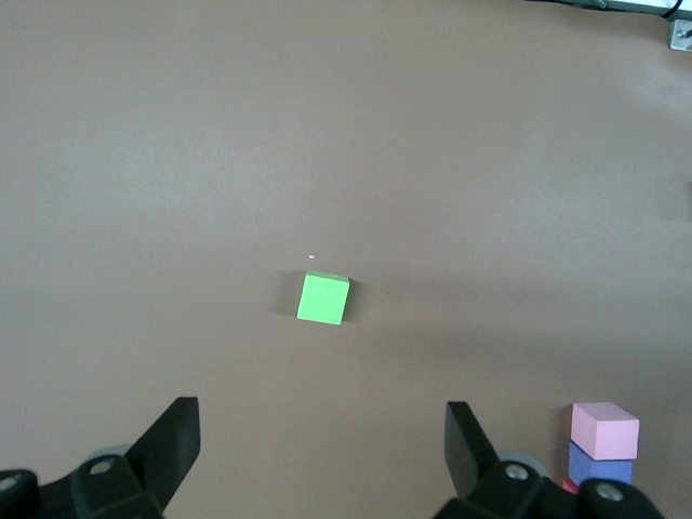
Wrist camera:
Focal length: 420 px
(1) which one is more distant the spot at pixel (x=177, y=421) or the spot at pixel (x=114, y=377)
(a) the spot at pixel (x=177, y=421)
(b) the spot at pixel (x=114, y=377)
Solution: b
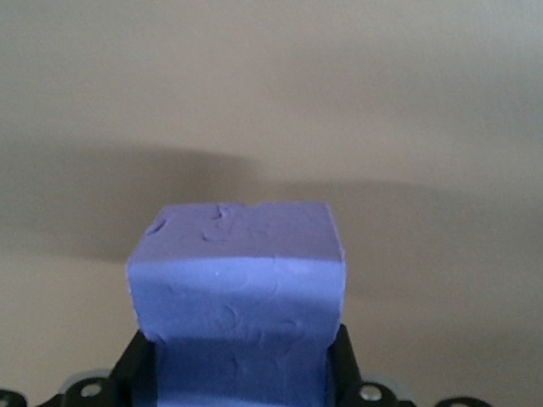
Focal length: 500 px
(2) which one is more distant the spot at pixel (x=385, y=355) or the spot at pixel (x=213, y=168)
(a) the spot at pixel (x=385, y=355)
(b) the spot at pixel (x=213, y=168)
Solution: a
